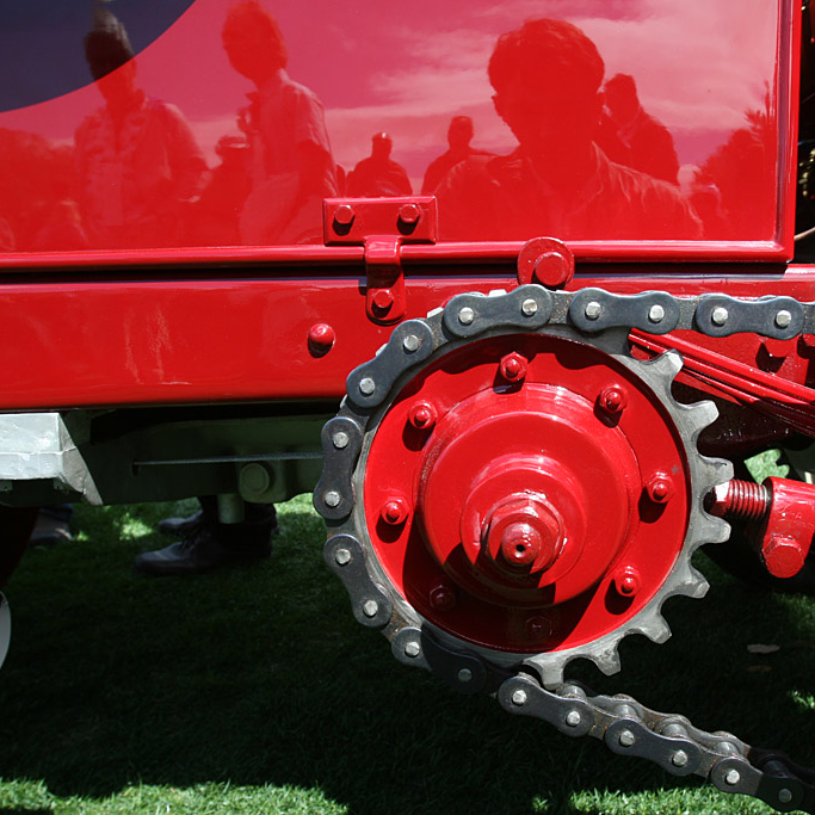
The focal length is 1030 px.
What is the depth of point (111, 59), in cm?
63.4
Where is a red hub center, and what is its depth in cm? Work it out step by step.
Pixel: (526, 494)
Edges: (365, 467), (687, 518)
Apparent size = sqrt((687 - 365)^2 + (518 - 467)^2) = 326 px
Actual size: about 20.4 cm
Distance = focal length * actual size / apparent size = 1030 * 20.4 / 326 = 64.5 cm
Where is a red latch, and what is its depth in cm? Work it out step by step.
Pixel: (382, 242)
Edges: (376, 198), (391, 321)
Apparent size = sqrt((391 - 376)^2 + (321 - 198)^2) = 124 px
Actual size: about 7.8 cm
Distance = focal length * actual size / apparent size = 1030 * 7.8 / 124 = 64.8 cm
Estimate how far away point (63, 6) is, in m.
0.631
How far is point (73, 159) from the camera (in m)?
0.639
